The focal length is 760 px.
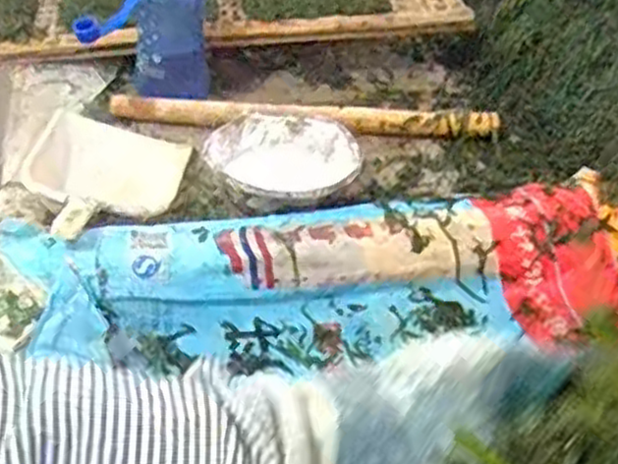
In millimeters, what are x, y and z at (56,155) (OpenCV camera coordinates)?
(-305, -92, 913)

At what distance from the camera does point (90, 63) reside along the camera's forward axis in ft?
3.781

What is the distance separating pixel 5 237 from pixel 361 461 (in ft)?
2.033

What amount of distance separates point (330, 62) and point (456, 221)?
51.7cm

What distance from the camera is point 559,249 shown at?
893mm

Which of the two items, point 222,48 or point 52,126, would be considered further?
point 222,48

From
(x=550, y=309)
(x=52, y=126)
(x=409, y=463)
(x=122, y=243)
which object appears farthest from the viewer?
(x=52, y=126)

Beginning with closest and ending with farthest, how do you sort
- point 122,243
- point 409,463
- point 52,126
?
point 409,463 → point 122,243 → point 52,126

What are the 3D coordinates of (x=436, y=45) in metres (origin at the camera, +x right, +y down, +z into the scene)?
(0.223, -0.326, 1.345)

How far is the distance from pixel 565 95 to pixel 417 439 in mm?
962

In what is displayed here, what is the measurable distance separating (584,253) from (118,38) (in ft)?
2.425

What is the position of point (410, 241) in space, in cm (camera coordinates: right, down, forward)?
(11.3, 1.0, 85.9)

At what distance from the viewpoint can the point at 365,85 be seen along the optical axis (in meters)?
1.260

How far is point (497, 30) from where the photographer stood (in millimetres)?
1273

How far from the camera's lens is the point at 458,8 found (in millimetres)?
1237

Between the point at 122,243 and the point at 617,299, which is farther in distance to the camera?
the point at 617,299

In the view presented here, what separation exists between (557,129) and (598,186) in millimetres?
222

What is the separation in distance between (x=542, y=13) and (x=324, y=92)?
1.200 ft

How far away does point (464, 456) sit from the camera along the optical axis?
30.4 centimetres

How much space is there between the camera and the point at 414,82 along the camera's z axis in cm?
127.2

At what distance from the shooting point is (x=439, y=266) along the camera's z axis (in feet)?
2.831

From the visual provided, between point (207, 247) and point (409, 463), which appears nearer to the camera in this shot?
point (409, 463)

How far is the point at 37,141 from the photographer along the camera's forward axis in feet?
3.080
